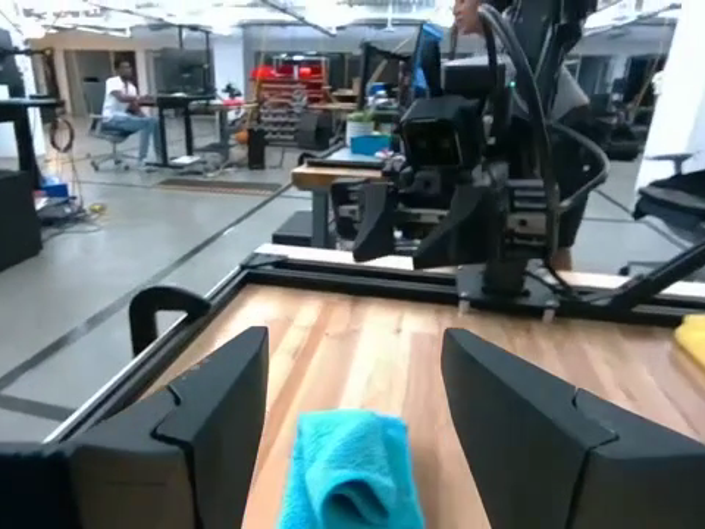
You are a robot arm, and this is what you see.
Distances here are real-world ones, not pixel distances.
Distance between the point at (686, 102) and the point at (37, 282) please
Tell me briefly.
Answer: I'd say 4.51 metres.
Quick one: depth of the point at (134, 43)? Tell me briefly.
Answer: Roughly 4.87 metres from the viewpoint.
What depth does the camera see the point at (27, 300) at? Tell me briefly.
Answer: Maybe 2.44 metres.
Find the distance between the point at (570, 297) and the camera. Tell me briefly.
Answer: Estimated at 0.65 metres.
